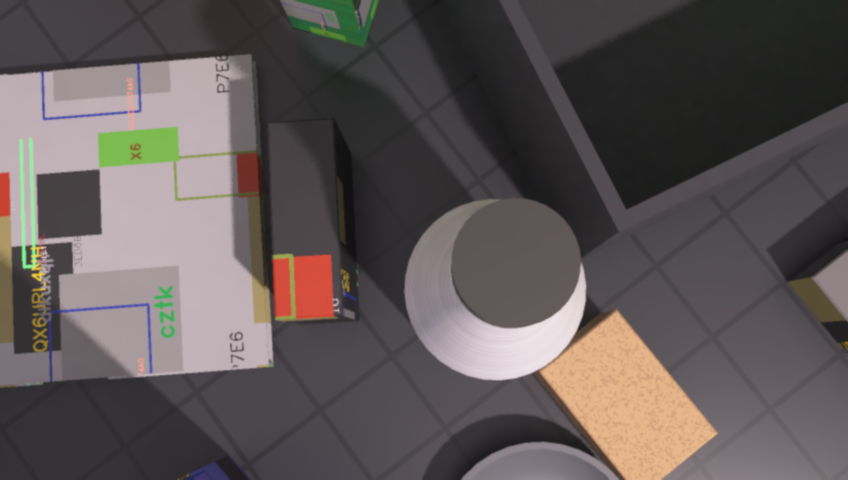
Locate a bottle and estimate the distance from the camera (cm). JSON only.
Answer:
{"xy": [499, 284], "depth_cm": 21.4}

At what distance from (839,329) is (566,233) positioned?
26.5 cm

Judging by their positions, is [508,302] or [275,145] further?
[275,145]

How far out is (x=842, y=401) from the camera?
1.427 ft

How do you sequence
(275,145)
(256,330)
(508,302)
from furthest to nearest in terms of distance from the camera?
(256,330) > (275,145) > (508,302)

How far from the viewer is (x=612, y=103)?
1.480 ft

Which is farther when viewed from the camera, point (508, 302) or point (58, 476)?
point (58, 476)

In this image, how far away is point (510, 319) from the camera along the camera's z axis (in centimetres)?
21.3

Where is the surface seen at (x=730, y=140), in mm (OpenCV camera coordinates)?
(148, -48, 448)

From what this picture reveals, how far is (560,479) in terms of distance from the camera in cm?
42.8

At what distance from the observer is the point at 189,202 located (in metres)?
0.44

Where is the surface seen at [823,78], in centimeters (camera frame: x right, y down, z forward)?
(19.4, -7.8, 45.0)

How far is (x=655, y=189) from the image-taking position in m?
0.45

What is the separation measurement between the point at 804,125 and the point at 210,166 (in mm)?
263

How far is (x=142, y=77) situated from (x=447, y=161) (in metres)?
0.15

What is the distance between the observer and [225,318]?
0.43m

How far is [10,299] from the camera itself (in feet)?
1.44

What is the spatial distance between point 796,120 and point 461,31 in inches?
6.60
